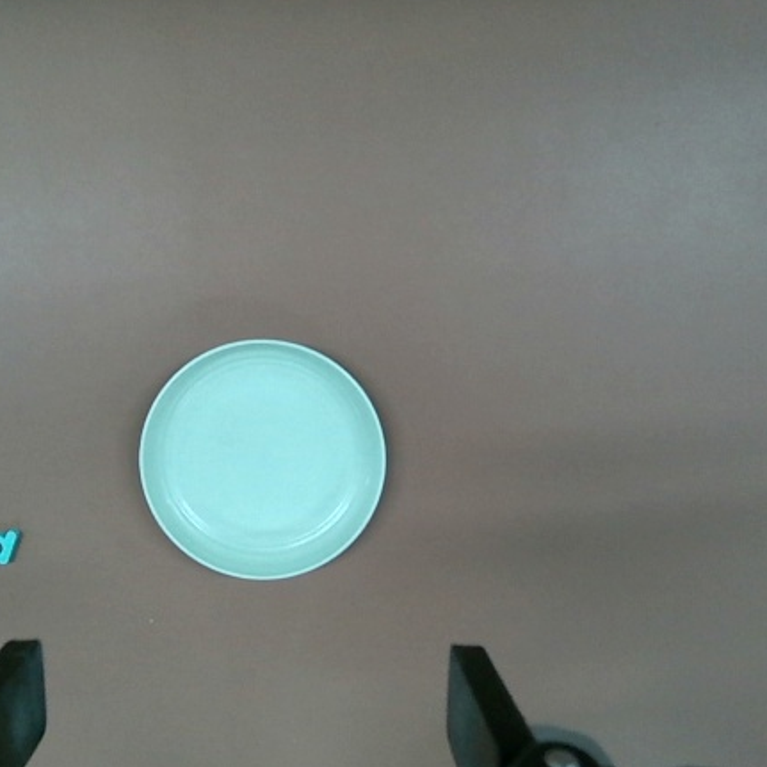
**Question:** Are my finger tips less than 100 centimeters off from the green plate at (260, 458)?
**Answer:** yes

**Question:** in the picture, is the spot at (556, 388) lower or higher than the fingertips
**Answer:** higher

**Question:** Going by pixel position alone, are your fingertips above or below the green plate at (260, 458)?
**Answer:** below

